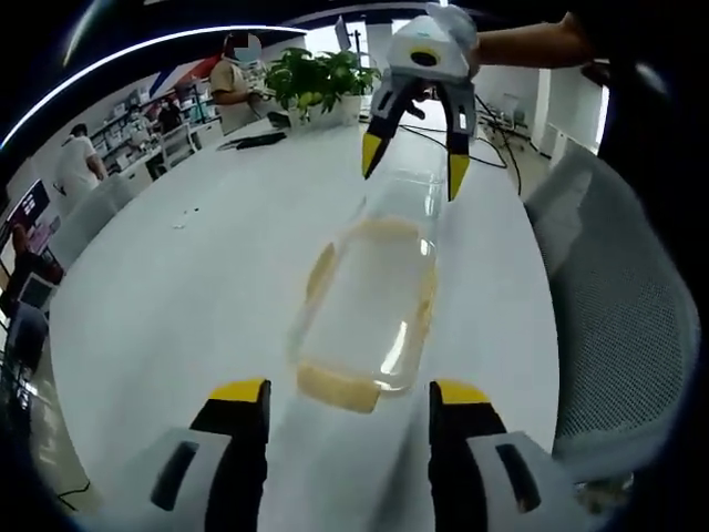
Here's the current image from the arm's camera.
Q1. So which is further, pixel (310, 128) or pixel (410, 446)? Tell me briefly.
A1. It's pixel (310, 128).

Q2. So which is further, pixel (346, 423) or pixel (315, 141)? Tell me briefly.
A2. It's pixel (315, 141).

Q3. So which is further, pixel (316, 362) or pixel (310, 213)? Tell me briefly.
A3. It's pixel (310, 213).

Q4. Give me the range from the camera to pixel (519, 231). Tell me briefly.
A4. Looks like 27.5 cm.

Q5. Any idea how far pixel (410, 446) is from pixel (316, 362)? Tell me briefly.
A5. Around 10.0 cm.

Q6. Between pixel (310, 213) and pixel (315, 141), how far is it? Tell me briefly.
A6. About 38.5 cm, straight-line.

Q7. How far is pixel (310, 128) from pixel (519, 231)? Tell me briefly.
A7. I get 73.4 cm.

